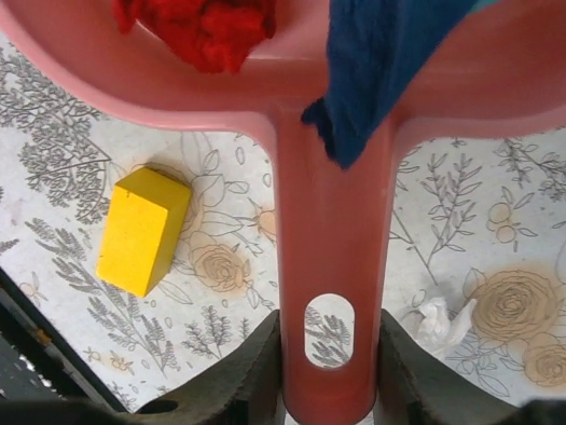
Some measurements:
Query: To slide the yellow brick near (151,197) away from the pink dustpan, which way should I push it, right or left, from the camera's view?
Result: Left.
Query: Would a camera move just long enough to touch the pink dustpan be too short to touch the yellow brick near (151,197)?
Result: Yes.
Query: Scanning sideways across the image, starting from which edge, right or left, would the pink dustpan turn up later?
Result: Left.
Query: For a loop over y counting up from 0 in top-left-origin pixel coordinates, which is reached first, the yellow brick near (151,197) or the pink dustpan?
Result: The pink dustpan.
